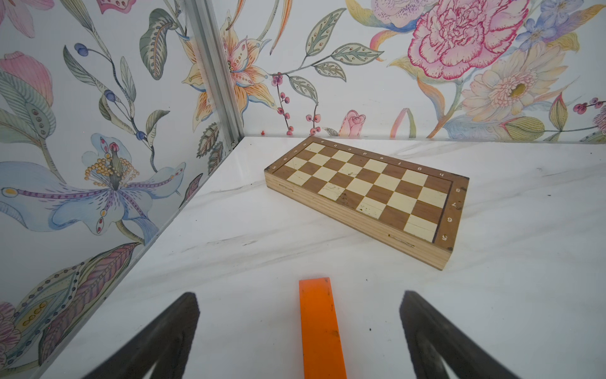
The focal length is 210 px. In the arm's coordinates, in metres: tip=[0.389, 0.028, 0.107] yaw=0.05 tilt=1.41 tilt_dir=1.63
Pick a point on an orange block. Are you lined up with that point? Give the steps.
Orange block: at (319, 327)
Where the gripper would land, going straight down: (311, 370)
Offset right in the image ≈ 0.007 m
Offset up in the image ≈ 0.026 m
Image right, in the arm's axes = (cos(yaw), sin(yaw)) = (cos(0.05), sin(0.05)) = (0.999, 0.050)
Image up, in the arm's axes = (-sin(yaw), cos(yaw)) = (-0.050, 0.999)
Move = offset right × image right + offset up × image up = 0.007 × (0.999, 0.050) + 0.026 × (-0.050, 0.999) = (0.006, 0.026) m
Target = tip + move = (0.389, 0.028) + (0.006, 0.026) = (0.395, 0.054) m
Length of the move = √(0.006² + 0.026²) = 0.027 m
Lined up (within 0.02 m)? 0.027 ≥ 0.02, so no
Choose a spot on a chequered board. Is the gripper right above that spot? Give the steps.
Chequered board: at (364, 191)
Where the gripper would land, going straight down: (311, 370)
Offset right in the image ≈ 0.073 m
Offset up in the image ≈ 0.158 m
Image right, in the arm's axes = (cos(yaw), sin(yaw)) = (cos(0.05), sin(0.05)) = (0.999, 0.050)
Image up, in the arm's axes = (-sin(yaw), cos(yaw)) = (-0.050, 0.999)
Move = offset right × image right + offset up × image up = 0.073 × (0.999, 0.050) + 0.158 × (-0.050, 0.999) = (0.065, 0.161) m
Target = tip + move = (0.389, 0.028) + (0.065, 0.161) = (0.454, 0.189) m
Length of the move = √(0.065² + 0.161²) = 0.174 m
Lined up (within 0.02 m)? 0.174 ≥ 0.02, so no
